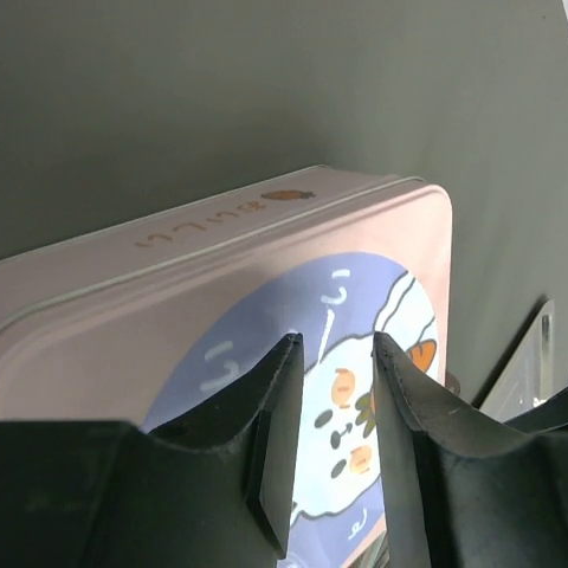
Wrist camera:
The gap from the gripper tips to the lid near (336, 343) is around 3.1 centimetres.
